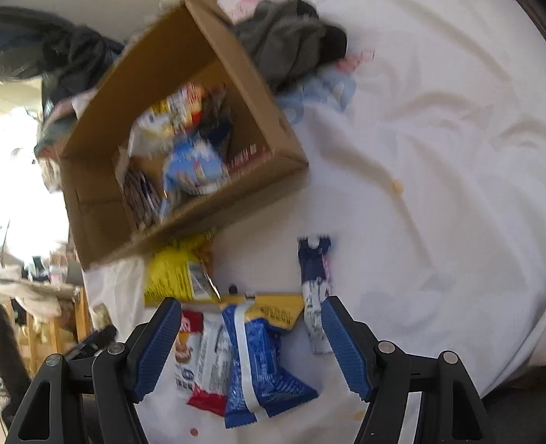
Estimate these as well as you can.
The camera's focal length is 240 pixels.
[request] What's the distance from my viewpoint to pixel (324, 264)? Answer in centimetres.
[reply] 17.8 centimetres.
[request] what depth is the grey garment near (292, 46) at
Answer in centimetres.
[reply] 21.3 centimetres.
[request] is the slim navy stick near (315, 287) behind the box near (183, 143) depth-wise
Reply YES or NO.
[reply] NO.
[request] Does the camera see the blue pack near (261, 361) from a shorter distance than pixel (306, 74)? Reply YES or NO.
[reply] YES.
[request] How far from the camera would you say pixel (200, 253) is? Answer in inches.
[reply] 8.8 inches.
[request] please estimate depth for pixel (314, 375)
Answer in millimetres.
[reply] 156 millimetres.
